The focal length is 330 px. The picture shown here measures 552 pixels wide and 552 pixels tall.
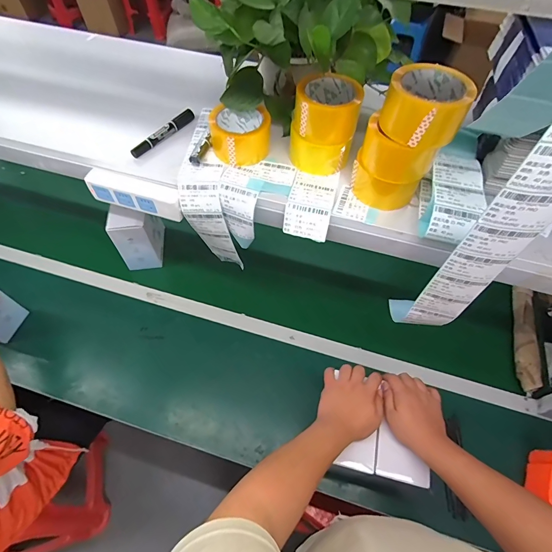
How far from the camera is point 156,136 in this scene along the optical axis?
1.945 ft

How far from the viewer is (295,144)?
557mm

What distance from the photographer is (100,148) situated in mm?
616

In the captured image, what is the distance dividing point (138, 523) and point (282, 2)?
5.557 feet

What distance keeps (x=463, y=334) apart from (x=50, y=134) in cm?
111.3

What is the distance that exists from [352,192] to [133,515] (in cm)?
150.5

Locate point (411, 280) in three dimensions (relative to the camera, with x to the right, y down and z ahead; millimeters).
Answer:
(380, 12, 936)

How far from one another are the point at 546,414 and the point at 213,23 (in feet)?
3.473

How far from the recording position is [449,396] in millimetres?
828

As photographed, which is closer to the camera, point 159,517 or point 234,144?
point 234,144

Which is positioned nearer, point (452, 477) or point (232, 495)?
point (232, 495)

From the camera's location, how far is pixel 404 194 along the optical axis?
1.717ft

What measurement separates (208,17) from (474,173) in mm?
456

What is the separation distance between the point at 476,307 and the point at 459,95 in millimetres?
705

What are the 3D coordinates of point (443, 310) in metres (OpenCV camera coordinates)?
(0.266, 0.055, 0.530)

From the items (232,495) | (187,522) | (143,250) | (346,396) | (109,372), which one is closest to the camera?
(232,495)

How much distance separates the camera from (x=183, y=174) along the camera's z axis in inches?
22.21

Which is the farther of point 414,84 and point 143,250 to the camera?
point 143,250

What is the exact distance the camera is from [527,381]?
816mm

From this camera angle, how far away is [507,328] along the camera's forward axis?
92.5 centimetres

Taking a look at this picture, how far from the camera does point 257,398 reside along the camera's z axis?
815mm

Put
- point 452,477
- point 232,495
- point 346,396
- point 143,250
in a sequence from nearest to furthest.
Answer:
point 232,495
point 452,477
point 346,396
point 143,250

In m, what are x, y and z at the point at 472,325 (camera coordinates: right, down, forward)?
(0.563, 0.141, 0.957)
